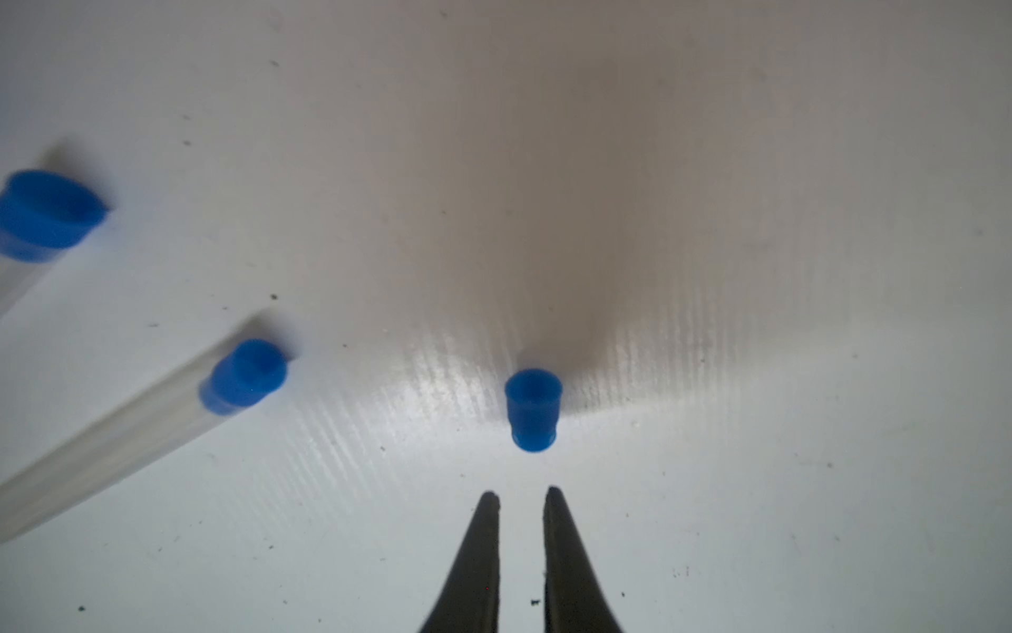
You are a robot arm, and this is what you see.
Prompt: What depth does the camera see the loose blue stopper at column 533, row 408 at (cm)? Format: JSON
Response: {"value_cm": 10.8}

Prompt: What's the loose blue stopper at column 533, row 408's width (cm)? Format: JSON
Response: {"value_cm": 1.7}

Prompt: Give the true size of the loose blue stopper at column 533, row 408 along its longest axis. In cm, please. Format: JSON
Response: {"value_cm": 2.6}

